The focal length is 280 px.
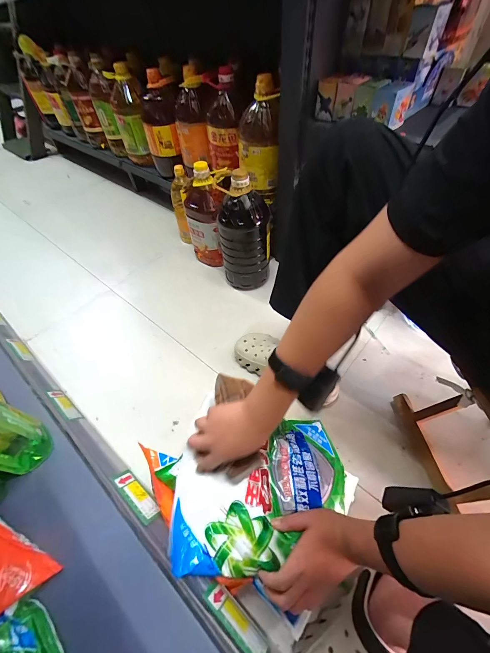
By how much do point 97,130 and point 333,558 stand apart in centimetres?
189.8

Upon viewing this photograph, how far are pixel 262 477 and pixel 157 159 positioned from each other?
1201mm

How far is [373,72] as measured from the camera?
60.7 cm

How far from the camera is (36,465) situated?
469 millimetres

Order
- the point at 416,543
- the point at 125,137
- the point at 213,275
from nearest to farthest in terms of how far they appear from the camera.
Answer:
1. the point at 416,543
2. the point at 213,275
3. the point at 125,137

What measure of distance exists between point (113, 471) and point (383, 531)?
401mm

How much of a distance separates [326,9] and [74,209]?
52.15 inches

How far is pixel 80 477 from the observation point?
0.453 meters

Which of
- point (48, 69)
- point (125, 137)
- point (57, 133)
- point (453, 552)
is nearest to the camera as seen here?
point (453, 552)

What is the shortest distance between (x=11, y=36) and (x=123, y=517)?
104.11 inches

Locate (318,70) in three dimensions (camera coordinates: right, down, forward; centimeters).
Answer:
(16.0, -55.6, 61.5)

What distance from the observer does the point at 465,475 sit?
58.3 cm

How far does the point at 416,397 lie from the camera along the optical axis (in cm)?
69.3

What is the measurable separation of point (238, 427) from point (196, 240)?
2.420ft

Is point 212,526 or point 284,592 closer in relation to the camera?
point 284,592

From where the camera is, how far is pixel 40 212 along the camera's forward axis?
1340 millimetres

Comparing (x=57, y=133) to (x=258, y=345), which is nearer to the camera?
(x=258, y=345)

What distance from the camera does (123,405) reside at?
0.704 meters

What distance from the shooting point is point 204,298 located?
921mm

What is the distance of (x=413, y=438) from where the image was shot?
2.016 feet

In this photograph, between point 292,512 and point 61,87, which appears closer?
point 292,512

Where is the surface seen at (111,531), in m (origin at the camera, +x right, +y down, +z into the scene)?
(-0.190, 0.292, 0.404)

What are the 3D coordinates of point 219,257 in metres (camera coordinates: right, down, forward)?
(-0.089, -0.243, 1.003)
